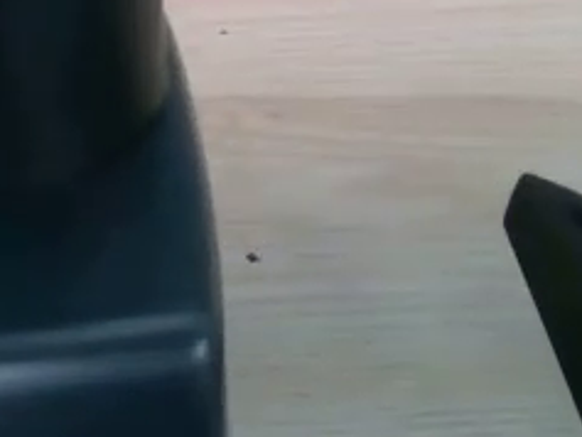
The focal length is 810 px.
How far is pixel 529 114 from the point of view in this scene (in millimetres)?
285

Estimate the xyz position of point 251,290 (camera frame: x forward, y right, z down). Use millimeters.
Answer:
(213, -11, 19)

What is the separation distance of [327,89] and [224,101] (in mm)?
37

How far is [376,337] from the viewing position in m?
0.204

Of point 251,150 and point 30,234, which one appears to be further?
point 251,150

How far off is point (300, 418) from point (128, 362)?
0.142 meters

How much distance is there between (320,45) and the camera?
316 mm

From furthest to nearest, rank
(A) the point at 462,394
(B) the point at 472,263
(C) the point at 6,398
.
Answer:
(B) the point at 472,263 → (A) the point at 462,394 → (C) the point at 6,398

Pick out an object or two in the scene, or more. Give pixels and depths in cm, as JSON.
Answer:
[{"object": "desk", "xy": [391, 92], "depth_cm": 29.2}]

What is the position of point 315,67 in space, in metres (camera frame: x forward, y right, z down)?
(0.303, 0.007, -0.056)

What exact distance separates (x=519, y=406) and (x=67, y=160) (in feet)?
0.512

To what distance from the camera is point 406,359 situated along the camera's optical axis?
0.653 feet

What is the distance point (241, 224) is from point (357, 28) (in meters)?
0.128

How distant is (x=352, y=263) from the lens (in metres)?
0.224

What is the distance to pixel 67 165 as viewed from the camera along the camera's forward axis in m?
0.059

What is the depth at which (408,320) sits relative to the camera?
20.9cm

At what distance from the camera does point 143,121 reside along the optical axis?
6.4 cm

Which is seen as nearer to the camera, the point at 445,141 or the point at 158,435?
the point at 158,435
